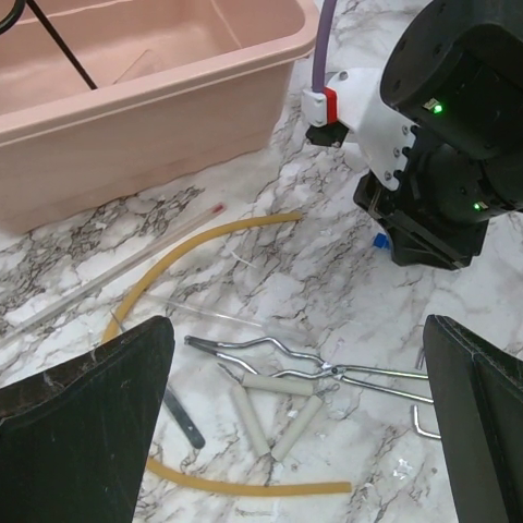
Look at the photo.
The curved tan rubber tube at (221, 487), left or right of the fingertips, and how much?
6.5 cm left or so.
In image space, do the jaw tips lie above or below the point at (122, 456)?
In the photo, the jaw tips are above the point at (122, 456).
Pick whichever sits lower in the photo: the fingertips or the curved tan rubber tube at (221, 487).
In the photo, the curved tan rubber tube at (221, 487) appears lower than the fingertips.
